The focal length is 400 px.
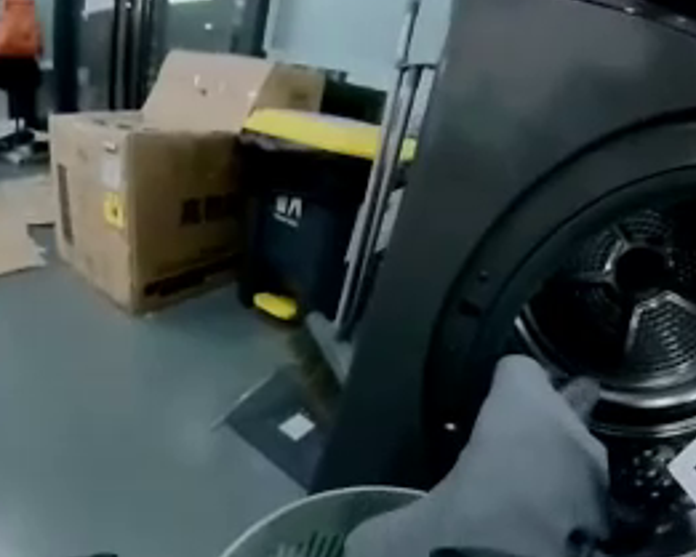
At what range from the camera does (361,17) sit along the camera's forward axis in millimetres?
1417

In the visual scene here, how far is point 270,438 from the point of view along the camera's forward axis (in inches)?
28.44

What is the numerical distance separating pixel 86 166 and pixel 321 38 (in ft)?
3.383

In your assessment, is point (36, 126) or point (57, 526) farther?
point (36, 126)

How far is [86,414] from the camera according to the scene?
2.082 ft

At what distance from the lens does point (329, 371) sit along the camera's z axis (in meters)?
0.751

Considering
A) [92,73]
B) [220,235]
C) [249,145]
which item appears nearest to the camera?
[249,145]

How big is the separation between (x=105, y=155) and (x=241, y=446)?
0.734 meters

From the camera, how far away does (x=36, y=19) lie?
177.8cm

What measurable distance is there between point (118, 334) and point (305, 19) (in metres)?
1.370

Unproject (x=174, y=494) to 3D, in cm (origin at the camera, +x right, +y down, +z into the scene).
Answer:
(-27.5, 34.7, 54.9)

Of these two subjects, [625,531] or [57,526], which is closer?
[625,531]

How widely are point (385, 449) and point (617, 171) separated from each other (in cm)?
31.9

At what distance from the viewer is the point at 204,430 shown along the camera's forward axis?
0.693 m

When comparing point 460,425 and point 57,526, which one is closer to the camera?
point 460,425

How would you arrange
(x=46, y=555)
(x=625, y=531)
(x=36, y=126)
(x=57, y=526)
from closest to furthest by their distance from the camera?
(x=625, y=531)
(x=46, y=555)
(x=57, y=526)
(x=36, y=126)

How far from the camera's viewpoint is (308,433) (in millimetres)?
761

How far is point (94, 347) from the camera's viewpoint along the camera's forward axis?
31.90 inches

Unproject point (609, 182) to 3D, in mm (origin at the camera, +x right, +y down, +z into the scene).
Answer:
(177, -69, 263)

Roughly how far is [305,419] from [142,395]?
1.126ft

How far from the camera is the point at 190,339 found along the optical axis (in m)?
0.941

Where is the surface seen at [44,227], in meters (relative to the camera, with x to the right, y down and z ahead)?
(-1.163, -0.247, 1.324)

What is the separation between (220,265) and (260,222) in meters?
0.240
